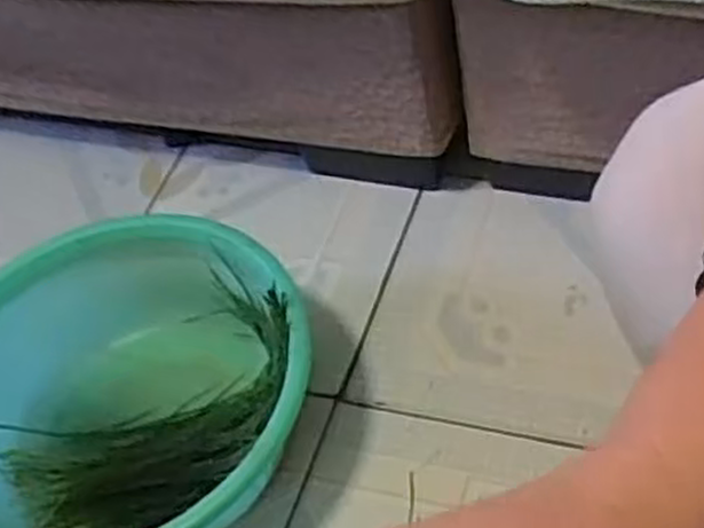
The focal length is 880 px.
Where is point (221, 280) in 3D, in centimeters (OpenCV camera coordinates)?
(-11.9, 1.6, 84.9)

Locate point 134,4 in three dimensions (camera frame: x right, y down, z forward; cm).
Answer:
(-18.7, -22.8, 83.3)

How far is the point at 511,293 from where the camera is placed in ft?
2.819

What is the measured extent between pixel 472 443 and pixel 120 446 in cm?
31.6

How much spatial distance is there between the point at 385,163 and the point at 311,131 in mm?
82

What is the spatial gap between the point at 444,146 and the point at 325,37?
0.534 feet

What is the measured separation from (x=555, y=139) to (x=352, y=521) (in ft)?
1.314

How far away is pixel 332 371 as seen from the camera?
0.838 meters

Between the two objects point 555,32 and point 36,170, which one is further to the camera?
point 36,170

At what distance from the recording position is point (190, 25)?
2.762 ft

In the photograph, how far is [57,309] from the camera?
34.20 inches

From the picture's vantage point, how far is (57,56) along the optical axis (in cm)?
93.4

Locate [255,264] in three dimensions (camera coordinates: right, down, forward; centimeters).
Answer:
(-8.2, 0.1, 79.5)

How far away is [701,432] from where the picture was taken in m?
0.221

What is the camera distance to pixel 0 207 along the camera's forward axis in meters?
1.024

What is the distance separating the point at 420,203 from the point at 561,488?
73.8 centimetres

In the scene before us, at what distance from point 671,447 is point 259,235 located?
738 mm

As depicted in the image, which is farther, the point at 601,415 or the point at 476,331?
the point at 476,331

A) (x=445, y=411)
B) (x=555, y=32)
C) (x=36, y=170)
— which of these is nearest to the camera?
(x=555, y=32)

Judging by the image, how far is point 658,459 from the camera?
21.9 cm

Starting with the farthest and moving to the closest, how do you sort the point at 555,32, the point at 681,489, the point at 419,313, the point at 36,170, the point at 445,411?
the point at 36,170 > the point at 419,313 > the point at 445,411 > the point at 555,32 > the point at 681,489

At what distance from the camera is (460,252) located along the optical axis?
0.901 meters

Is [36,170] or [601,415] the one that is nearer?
[601,415]
